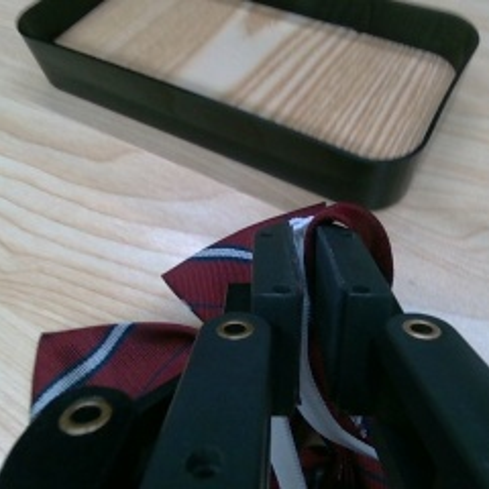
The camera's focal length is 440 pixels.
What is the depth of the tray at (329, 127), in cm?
20.6
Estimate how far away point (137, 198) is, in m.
0.187
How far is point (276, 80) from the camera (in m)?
0.206
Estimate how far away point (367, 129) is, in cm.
18.8
